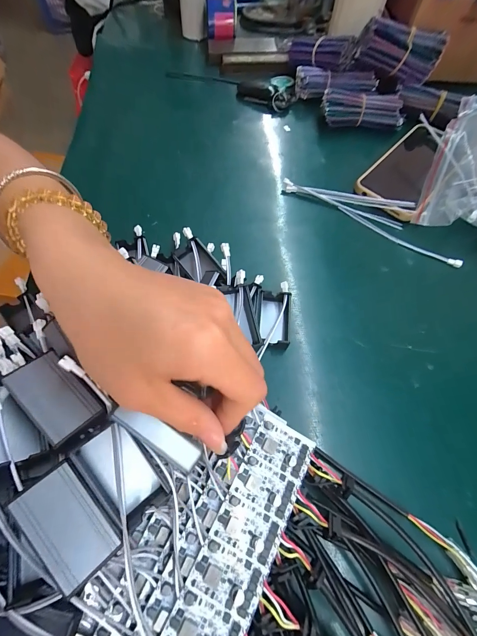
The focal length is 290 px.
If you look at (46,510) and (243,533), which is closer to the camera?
(46,510)

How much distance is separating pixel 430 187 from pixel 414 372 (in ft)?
0.706

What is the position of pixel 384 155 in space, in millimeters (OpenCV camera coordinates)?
(190, -211, 376)

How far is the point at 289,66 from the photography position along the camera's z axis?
44.9cm

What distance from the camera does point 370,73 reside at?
1.328 feet

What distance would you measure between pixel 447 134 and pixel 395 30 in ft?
0.606

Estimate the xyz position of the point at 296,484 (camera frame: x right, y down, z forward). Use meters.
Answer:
(0.037, 0.108, 0.187)

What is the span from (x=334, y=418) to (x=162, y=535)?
0.496 feet

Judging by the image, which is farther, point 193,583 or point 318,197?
point 318,197

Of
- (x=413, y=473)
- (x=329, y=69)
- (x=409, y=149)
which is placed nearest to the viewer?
(x=413, y=473)

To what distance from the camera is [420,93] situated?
0.403 m

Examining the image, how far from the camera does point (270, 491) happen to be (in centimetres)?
18.2

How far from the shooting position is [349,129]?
398 millimetres

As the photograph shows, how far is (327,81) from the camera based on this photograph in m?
0.406

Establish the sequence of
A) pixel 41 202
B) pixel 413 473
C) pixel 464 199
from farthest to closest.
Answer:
pixel 464 199
pixel 413 473
pixel 41 202

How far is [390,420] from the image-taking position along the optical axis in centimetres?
24.4

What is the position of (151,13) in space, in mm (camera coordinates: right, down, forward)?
(-159, -552, 524)

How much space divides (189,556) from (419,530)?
0.162 meters

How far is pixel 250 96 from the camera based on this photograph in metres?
0.426

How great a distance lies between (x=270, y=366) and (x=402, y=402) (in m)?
0.118

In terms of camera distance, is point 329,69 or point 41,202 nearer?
point 41,202

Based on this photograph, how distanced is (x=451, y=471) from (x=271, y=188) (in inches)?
13.13

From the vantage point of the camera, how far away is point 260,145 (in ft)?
1.283
